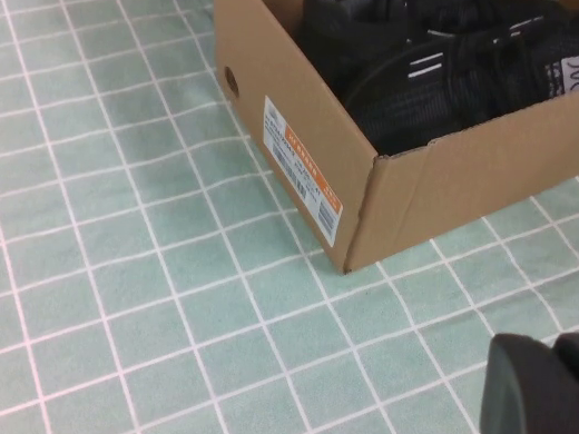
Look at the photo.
Question: I need to know which is nearer the camera, the surface at <48, 362> or the surface at <425, 1>.
Answer: The surface at <48, 362>.

Question: depth of the surface at <147, 3>
Answer: Approximately 24.0 in.

Question: How far into the scene is the surface at <447, 244>, counting from the camera?
Answer: Approximately 19.2 in.

Question: What's the length of the vector from the surface at <447, 244> to the surface at <384, 116>?
Answer: Approximately 4.1 in.

Question: Where along the depth axis is the surface at <369, 134>, counting from the camera?
Answer: Approximately 18.5 in.

Question: How far does the surface at <384, 116> lie from the point of view of this shot?
Answer: Approximately 18.4 in.

